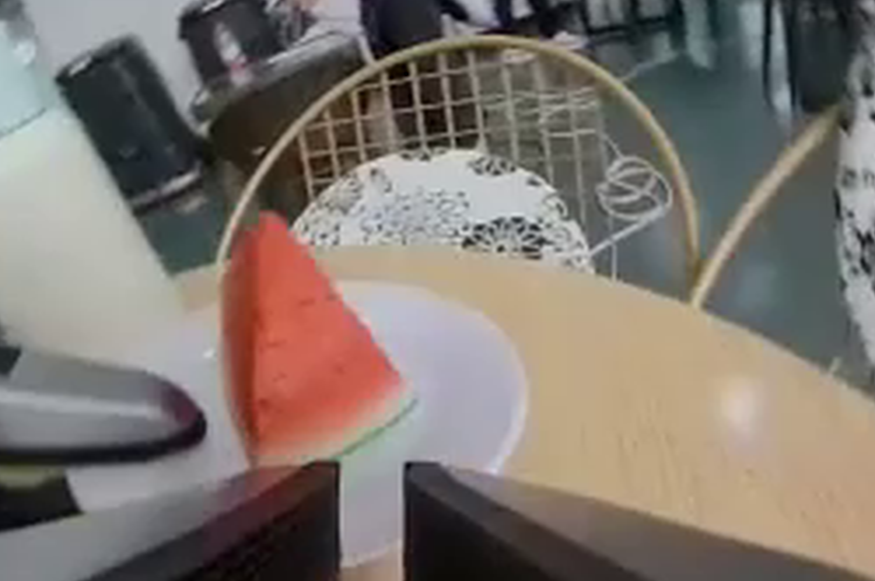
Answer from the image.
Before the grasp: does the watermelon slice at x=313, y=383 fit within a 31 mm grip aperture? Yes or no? No.
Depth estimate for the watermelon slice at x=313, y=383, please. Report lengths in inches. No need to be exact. About 6 in.
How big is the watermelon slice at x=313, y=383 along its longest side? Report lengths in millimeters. About 63 mm.
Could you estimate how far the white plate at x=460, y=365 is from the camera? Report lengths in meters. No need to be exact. About 0.17 m.
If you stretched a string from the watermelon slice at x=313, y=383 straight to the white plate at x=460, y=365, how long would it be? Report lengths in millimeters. About 51 mm.
